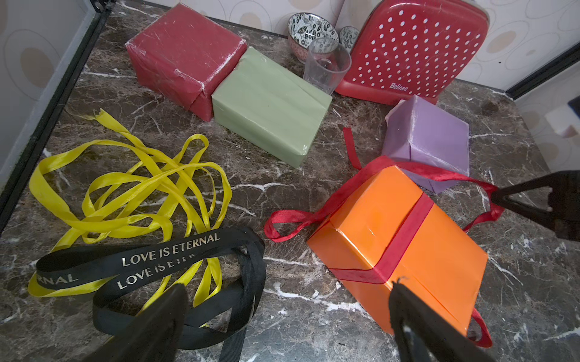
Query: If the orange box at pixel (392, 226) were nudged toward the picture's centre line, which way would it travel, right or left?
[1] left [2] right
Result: [1] left
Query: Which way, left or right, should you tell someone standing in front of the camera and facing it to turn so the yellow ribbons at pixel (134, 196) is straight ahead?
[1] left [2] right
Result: [2] right
